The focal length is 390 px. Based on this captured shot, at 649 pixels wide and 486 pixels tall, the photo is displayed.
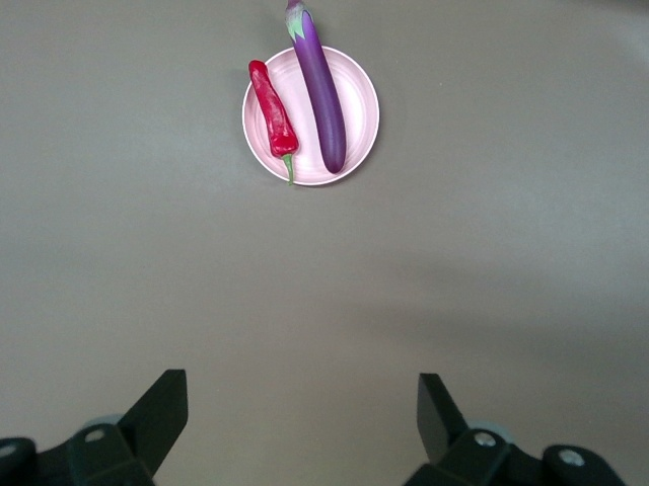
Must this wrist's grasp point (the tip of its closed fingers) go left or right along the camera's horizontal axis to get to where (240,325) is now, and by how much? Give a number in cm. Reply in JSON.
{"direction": "left", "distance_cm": 12.9}

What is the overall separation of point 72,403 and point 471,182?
74.1 cm

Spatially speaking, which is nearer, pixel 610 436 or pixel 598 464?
pixel 598 464

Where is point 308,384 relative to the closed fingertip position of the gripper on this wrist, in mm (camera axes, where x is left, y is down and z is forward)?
(20, 160, 473)

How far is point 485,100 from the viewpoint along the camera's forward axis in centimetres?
58.6

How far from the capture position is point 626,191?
595 mm

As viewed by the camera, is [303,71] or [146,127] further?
[146,127]

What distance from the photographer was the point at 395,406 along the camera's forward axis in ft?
2.091

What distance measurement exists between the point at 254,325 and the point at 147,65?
0.433 meters

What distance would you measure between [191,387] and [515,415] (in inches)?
20.92

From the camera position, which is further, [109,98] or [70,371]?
[70,371]

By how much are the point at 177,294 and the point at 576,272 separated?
629 mm

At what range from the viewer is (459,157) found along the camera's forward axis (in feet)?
1.955

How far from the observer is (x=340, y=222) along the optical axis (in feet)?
2.001

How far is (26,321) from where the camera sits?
0.637 metres

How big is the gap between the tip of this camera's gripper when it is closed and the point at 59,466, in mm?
87

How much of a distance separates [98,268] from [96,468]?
624 millimetres

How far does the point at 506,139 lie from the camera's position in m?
0.591

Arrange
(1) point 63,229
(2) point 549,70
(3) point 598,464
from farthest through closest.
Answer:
(1) point 63,229
(2) point 549,70
(3) point 598,464

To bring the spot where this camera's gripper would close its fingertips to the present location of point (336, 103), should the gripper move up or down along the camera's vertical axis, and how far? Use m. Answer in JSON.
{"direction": "up", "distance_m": 0.265}

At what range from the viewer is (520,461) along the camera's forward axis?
103 mm

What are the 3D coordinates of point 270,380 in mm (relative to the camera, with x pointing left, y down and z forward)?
(93, 216, 638)

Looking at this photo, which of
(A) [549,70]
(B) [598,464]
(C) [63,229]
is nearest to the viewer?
(B) [598,464]

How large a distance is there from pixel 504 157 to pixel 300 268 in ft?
1.167

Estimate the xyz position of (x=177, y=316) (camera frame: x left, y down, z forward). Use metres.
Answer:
(0.241, 0.111, 0.631)

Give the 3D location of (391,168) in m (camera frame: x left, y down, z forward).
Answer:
(-0.098, -0.120, 0.600)

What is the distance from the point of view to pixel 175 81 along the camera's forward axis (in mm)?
594
